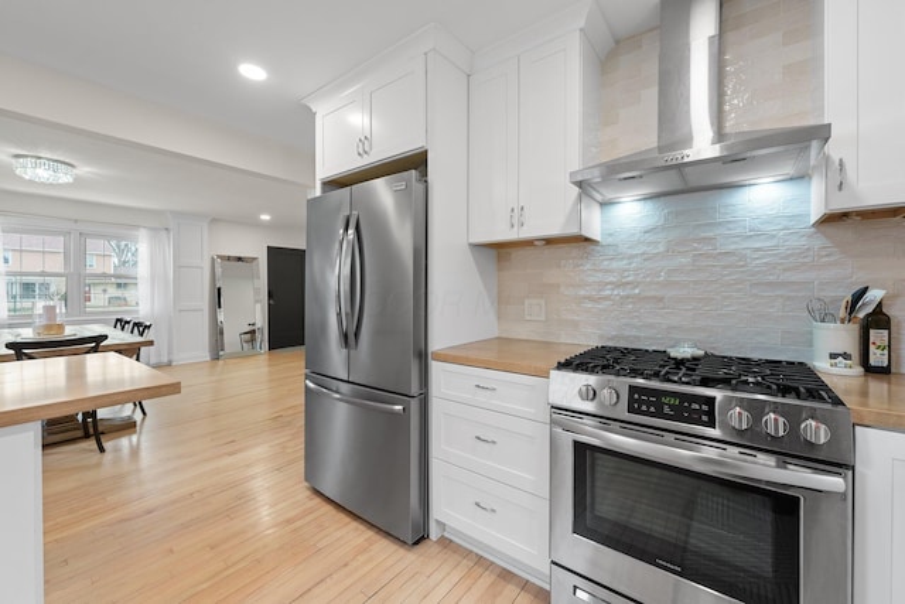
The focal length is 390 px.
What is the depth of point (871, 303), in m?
1.341
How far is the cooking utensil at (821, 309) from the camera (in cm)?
150.2
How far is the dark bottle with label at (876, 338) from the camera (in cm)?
137.1
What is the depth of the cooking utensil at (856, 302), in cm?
136.1
